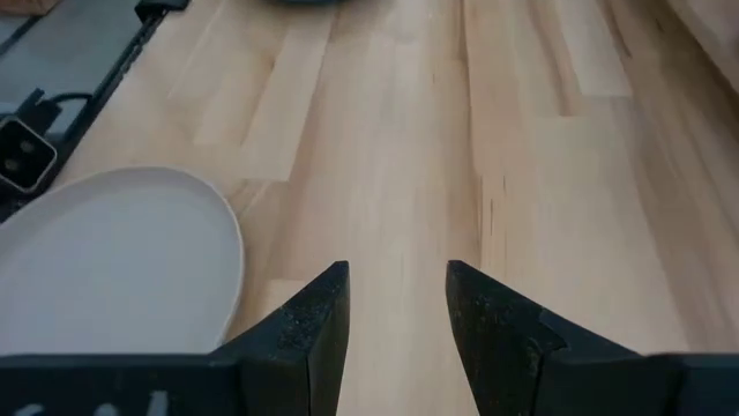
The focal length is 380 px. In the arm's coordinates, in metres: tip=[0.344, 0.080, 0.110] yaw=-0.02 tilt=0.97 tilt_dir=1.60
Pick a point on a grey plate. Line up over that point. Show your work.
Grey plate: at (116, 254)
Going straight down, the gripper lands at: (399, 367)
Gap right in the picture ≈ -0.188 m
Gap up in the picture ≈ 0.071 m
Picture right, in the arm's axes = (cos(yaw), sin(yaw)) = (cos(-0.02), sin(-0.02)) = (1.000, -0.020)
Picture up, in the arm's axes = (-sin(yaw), cos(yaw)) = (0.020, 1.000)
Move = gap right × picture right + gap up × picture up = -0.188 × (1.000, -0.020) + 0.071 × (0.020, 1.000) = (-0.187, 0.075) m
Goal = tip + move = (0.344, 0.080) + (-0.187, 0.075) = (0.157, 0.155) m
Length of the move = √((-0.187)² + 0.075²) = 0.201 m
Already lined up (within 0.02 m)? 0.201 ≥ 0.02, so no
